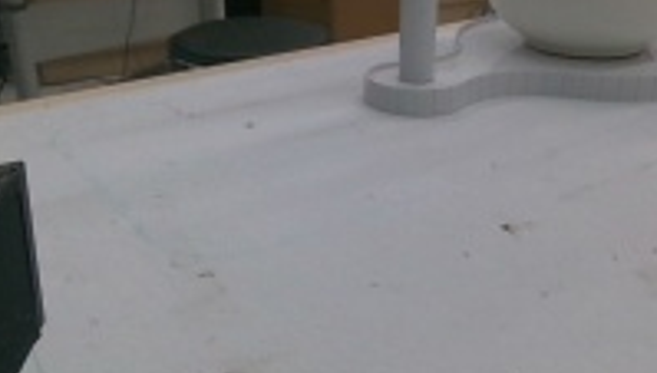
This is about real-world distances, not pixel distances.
spatial distance pixel <239, 97> to pixel <414, 252>: 0.197 metres
viewer distance to pixel <325, 361>: 0.209 metres
pixel <589, 229> depth: 0.278 metres
which farther pixel <120, 239> or pixel <239, 97>: Pixel <239, 97>
nearest pick (pixel <11, 4>, pixel <414, 252>): Pixel <414, 252>
